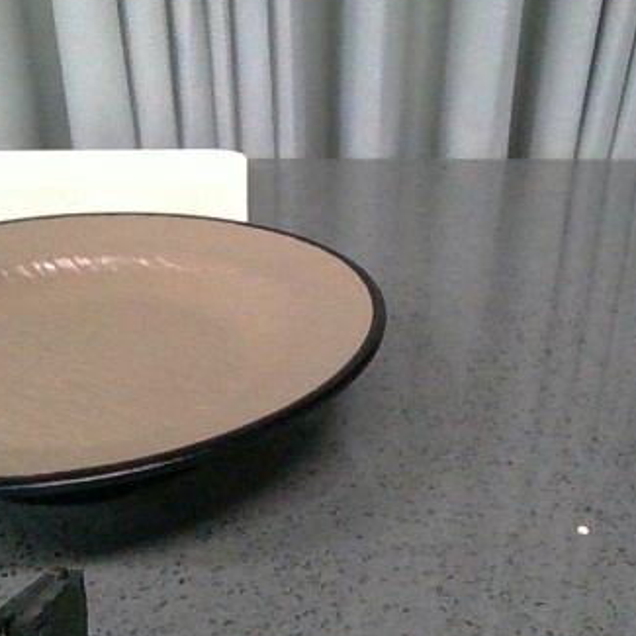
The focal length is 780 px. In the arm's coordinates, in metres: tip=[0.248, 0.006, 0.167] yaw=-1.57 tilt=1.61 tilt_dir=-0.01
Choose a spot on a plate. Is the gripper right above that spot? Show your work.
Plate: at (45, 339)
Where the gripper would land: below the image
Error right in the image ≈ -0.122 m
Error up in the image ≈ 0.221 m
Image right, in the arm's axes = (cos(yaw), sin(yaw)) = (cos(-1.57), sin(-1.57)) = (0.001, -1.000)
Image up, in the arm's axes = (-sin(yaw), cos(yaw)) = (1.000, 0.001)
Move = error right × image right + error up × image up = -0.122 × (0.001, -1.000) + 0.221 × (1.000, 0.001) = (0.221, 0.122) m
New position = tip + move = (0.248, 0.006) + (0.221, 0.122) = (0.469, 0.128) m
Distance to move = √(0.221² + 0.122²) = 0.252 m
Lined up (within 0.02 m)? 0.252 ≥ 0.02, so no
